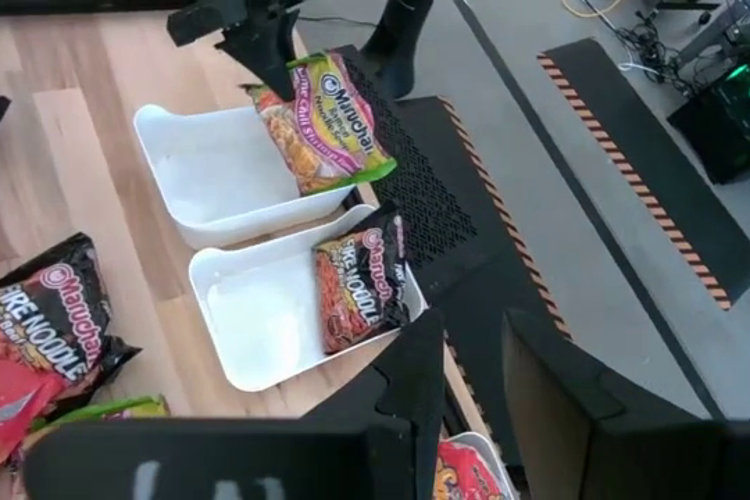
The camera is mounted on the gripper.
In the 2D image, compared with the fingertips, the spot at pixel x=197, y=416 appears lower.
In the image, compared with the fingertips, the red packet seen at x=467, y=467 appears lower.
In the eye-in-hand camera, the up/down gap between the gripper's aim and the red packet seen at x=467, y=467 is 26.5 cm down.
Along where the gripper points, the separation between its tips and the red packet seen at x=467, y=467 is 21.0 cm.
